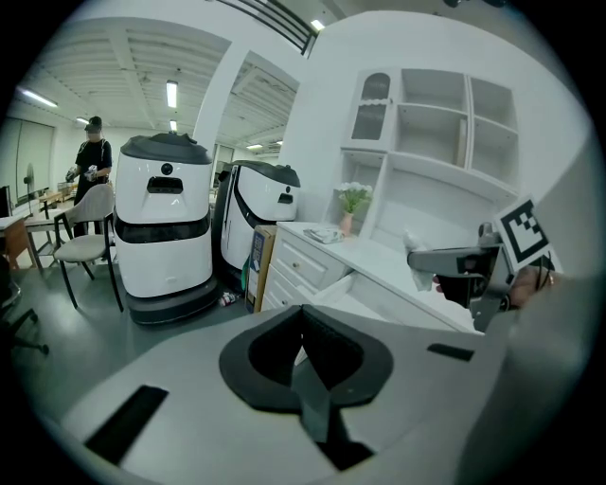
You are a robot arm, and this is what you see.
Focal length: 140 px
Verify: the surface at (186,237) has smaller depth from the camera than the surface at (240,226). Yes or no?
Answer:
yes
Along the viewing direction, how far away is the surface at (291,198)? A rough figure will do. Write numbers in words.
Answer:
one hundred thirteen centimetres
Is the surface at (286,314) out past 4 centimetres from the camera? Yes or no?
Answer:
yes
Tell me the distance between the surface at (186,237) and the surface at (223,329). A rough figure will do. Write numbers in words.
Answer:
eighty centimetres
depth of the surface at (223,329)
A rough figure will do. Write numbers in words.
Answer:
seven centimetres
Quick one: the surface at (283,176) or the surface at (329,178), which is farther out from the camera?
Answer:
the surface at (329,178)
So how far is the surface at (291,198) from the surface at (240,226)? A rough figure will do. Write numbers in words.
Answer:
forty-five centimetres
